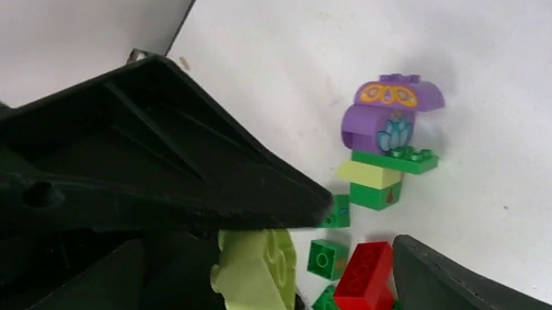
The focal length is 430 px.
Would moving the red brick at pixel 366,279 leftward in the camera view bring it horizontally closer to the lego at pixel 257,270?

Yes.

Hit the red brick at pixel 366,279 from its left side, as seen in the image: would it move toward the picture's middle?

No.

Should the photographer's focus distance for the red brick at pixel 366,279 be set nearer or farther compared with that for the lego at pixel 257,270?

Farther.

